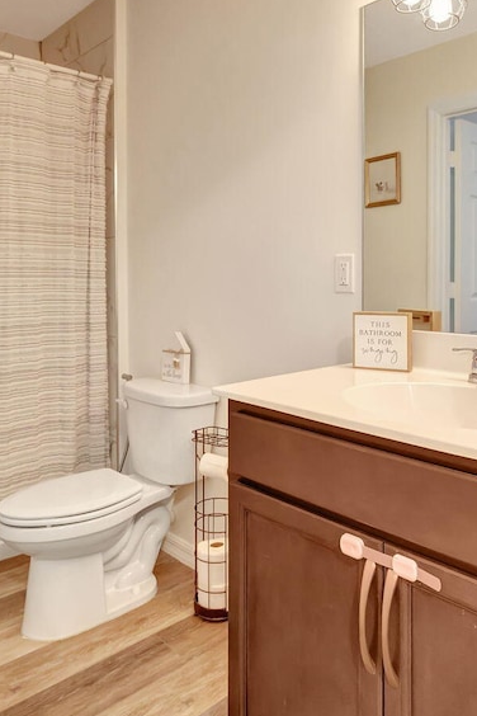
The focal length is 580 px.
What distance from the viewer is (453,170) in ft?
4.51

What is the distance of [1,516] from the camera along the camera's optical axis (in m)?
1.85

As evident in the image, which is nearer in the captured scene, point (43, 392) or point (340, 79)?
point (340, 79)

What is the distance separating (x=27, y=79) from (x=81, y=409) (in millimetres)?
1389

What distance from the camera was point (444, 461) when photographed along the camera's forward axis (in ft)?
2.87

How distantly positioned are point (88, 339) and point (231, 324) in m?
0.80

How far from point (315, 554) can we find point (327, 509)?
0.32 ft

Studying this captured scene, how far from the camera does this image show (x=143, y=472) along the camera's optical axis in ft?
7.35

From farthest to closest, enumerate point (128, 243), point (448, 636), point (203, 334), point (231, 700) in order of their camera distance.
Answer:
point (128, 243)
point (203, 334)
point (231, 700)
point (448, 636)

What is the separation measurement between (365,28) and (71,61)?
1.83 meters

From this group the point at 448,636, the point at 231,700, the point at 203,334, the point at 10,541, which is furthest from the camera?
the point at 203,334

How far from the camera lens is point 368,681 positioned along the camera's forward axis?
3.38 feet

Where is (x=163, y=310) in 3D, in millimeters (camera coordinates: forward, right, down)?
(2386, -308, -205)

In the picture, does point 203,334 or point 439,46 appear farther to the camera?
point 203,334

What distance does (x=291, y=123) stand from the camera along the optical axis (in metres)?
1.74

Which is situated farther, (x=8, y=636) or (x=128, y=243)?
(x=128, y=243)

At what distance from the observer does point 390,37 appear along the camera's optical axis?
1443 mm

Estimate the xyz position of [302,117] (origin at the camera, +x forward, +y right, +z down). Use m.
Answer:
(1.70, 0.20, -0.74)

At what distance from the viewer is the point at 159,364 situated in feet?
7.98

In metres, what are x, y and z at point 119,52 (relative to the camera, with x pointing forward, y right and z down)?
(2.42, -0.52, -1.34)

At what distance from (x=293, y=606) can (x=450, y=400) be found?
21.1 inches

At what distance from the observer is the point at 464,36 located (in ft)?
4.27

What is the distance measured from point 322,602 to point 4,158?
2.02 metres
